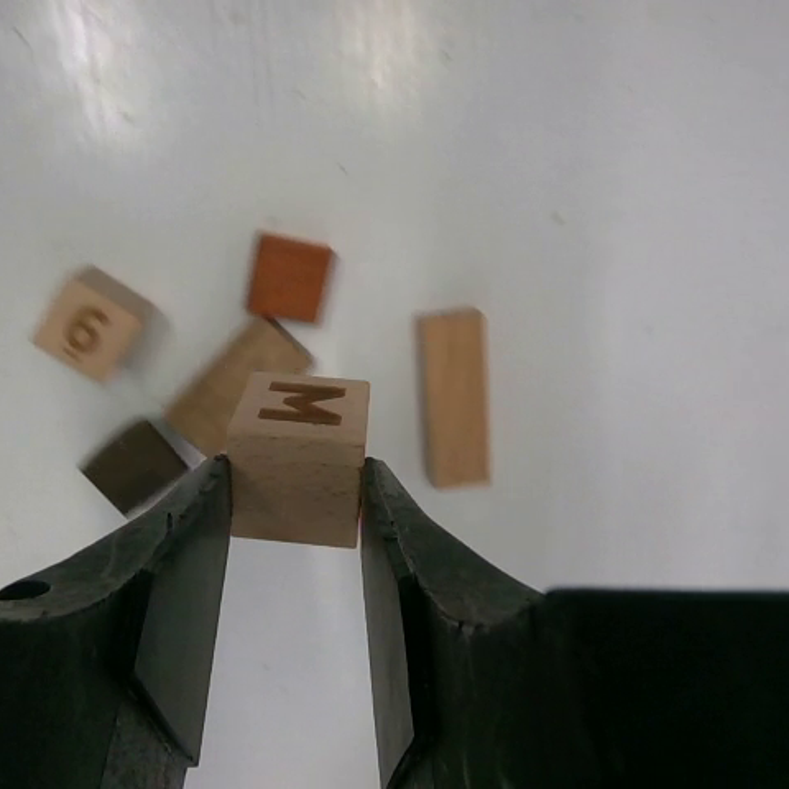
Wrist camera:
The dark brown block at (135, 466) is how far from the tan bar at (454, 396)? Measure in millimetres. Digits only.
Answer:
132
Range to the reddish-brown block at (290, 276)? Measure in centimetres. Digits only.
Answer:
24
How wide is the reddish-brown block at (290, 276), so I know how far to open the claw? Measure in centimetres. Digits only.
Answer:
3
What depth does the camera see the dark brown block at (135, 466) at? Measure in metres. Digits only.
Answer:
0.26
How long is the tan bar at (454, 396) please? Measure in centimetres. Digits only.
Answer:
8
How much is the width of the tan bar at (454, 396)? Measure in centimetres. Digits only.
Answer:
3
